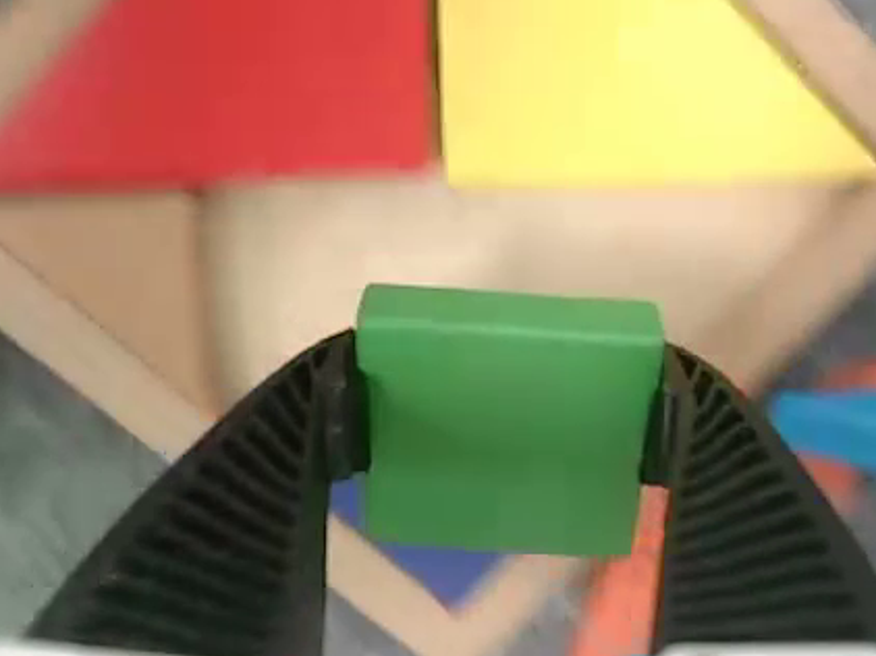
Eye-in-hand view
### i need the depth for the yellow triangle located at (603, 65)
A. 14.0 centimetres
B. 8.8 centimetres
A. 14.0 centimetres

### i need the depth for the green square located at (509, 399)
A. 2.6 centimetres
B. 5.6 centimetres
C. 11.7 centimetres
C. 11.7 centimetres

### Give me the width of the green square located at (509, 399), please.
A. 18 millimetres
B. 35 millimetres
B. 35 millimetres

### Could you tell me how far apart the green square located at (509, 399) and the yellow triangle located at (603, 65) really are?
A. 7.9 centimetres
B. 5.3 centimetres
B. 5.3 centimetres

